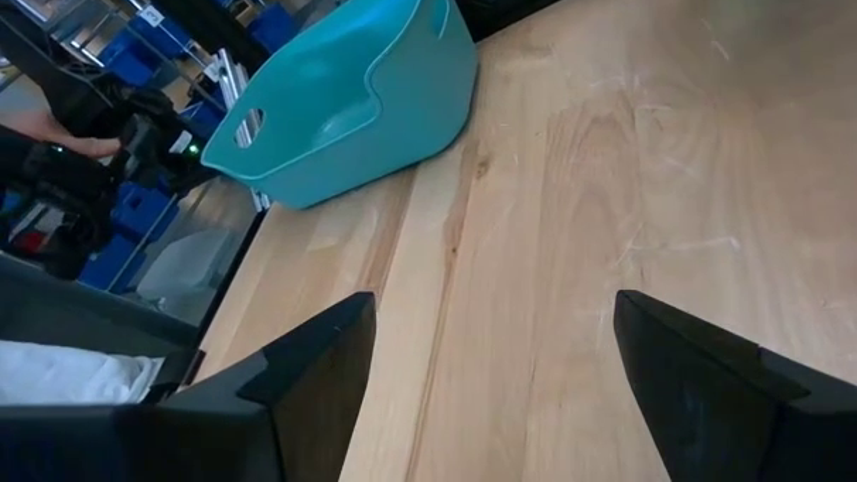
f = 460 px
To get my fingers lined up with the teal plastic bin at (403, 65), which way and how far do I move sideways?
0.037 metres left
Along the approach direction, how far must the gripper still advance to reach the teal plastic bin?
0.176 metres
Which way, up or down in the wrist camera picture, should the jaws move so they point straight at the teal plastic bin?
Up
